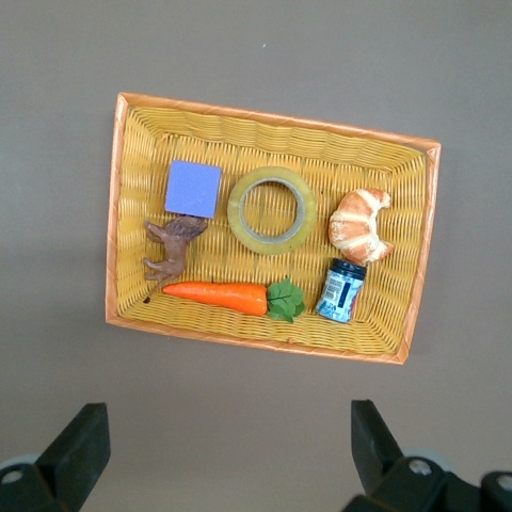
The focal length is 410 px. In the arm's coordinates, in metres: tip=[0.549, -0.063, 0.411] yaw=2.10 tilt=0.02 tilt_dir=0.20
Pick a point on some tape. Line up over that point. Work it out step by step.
Tape: at (261, 244)
Where the gripper would land: (249, 260)
Error right in the picture ~ 0.016 m
Error up in the picture ~ 0.023 m
Picture right, in the arm's axes = (cos(yaw), sin(yaw)) = (cos(2.10), sin(2.10)) = (-0.505, 0.863)
Picture up, in the arm's axes = (-sin(yaw), cos(yaw)) = (-0.863, -0.505)
Move = error right * picture right + error up * picture up = 0.016 * (-0.505, 0.863) + 0.023 * (-0.863, -0.505) = (-0.028, 0.002) m
Goal = tip + move = (0.549, -0.063) + (-0.028, 0.002) = (0.521, -0.061) m
Distance to move = sqrt((-0.028)**2 + 0.002**2) = 0.028 m
Already lined up (within 0.02 m)? 0.028 >= 0.02, so no
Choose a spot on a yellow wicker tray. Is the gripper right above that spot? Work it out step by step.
Yellow wicker tray: at (339, 159)
Where the gripper would land: (249, 260)
Error right in the picture ~ 0.120 m
Error up in the picture ~ 0.134 m
Picture right, in the arm's axes = (cos(yaw), sin(yaw)) = (cos(2.10), sin(2.10)) = (-0.505, 0.863)
Picture up, in the arm's axes = (-sin(yaw), cos(yaw)) = (-0.863, -0.505)
Move = error right * picture right + error up * picture up = 0.120 * (-0.505, 0.863) + 0.134 * (-0.863, -0.505) = (-0.176, 0.036) m
Goal = tip + move = (0.549, -0.063) + (-0.176, 0.036) = (0.373, -0.027) m
Distance to move = sqrt((-0.176)**2 + 0.036**2) = 0.180 m
Lined up (within 0.02 m)? 0.180 >= 0.02, so no
